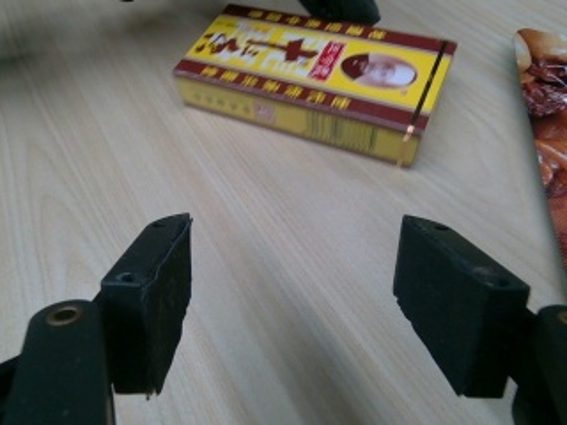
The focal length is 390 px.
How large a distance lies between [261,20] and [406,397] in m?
0.182

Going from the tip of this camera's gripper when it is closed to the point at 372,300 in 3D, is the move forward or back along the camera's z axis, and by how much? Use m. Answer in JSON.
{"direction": "forward", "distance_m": 0.031}

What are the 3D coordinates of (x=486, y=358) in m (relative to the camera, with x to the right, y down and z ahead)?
(0.037, 0.027, 0.072)

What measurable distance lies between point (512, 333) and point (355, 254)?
8.4cm

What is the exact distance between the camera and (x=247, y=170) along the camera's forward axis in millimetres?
178

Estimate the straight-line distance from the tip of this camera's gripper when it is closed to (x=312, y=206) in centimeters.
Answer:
5.5

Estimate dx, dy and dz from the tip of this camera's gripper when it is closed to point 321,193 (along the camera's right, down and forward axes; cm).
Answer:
(1.5, -1.5, 5.6)

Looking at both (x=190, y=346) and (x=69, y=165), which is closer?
(x=190, y=346)

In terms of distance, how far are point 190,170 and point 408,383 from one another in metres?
0.126

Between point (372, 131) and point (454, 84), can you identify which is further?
point (454, 84)

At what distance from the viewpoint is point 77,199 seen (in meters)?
0.178

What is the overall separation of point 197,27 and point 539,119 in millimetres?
194

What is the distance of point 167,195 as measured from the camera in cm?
17.5

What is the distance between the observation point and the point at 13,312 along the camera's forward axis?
0.151 meters

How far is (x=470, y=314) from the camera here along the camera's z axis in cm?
7.3

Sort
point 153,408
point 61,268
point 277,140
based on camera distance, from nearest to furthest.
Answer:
point 153,408 < point 61,268 < point 277,140

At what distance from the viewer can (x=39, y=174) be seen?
0.189 m

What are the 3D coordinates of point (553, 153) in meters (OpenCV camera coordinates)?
(0.109, -0.024, 0.163)

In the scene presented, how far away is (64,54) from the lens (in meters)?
0.241

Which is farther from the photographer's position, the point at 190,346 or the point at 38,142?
the point at 38,142

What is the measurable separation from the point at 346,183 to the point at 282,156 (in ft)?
0.107

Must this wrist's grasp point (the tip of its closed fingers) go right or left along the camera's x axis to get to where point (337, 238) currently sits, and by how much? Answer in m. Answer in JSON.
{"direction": "right", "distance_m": 0.021}

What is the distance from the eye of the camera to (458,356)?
77 millimetres

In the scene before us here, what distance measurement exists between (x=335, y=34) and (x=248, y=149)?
0.228ft

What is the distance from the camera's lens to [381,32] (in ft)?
0.602

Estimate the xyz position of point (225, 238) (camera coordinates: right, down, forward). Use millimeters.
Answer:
(-25, 11, 161)

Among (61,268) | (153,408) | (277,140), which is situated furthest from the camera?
(277,140)
